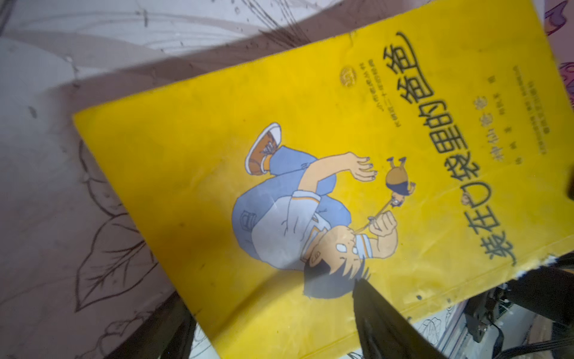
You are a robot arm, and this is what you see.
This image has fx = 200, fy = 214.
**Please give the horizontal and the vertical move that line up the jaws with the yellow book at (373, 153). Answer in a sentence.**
For the TCP to aim directly at the yellow book at (373, 153), the required in-plane correction is 4.9 cm to the right and 5.2 cm up.

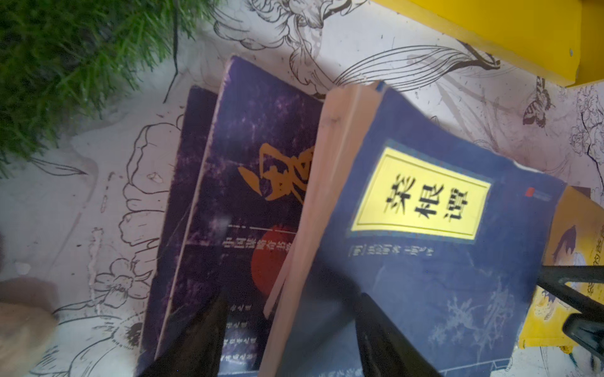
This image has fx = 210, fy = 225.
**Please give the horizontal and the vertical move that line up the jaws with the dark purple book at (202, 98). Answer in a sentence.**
For the TCP to aim directly at the dark purple book at (202, 98), the required in-plane correction is 4.2 cm to the left and 7.6 cm up.

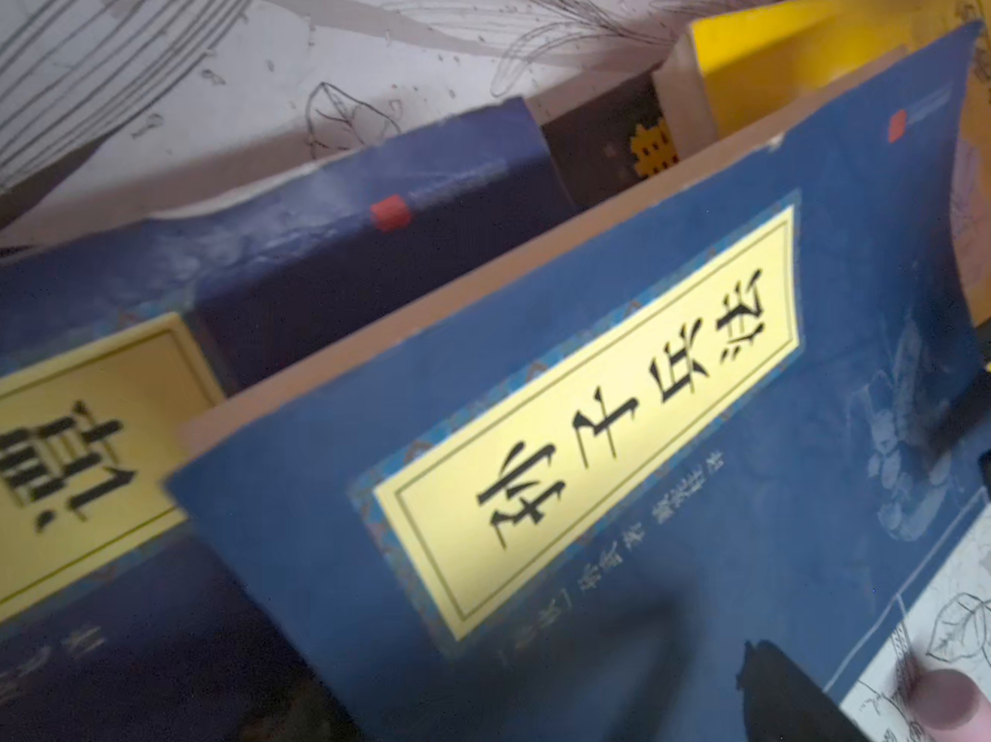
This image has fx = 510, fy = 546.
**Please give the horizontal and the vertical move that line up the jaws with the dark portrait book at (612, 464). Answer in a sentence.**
For the TCP to aim directly at the dark portrait book at (612, 464), the required in-plane correction is 1.3 cm to the right and 3.4 cm up.

